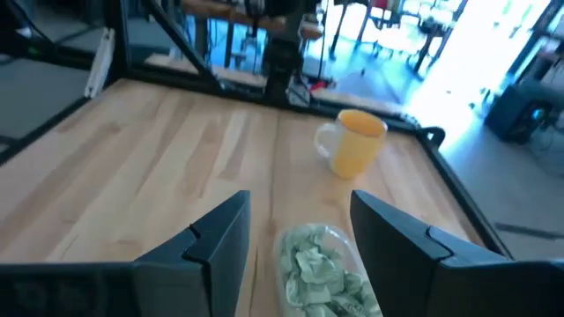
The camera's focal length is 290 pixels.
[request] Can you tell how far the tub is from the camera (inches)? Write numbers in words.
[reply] twelve inches
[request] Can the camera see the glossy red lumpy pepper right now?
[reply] no
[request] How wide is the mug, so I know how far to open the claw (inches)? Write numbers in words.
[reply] four inches
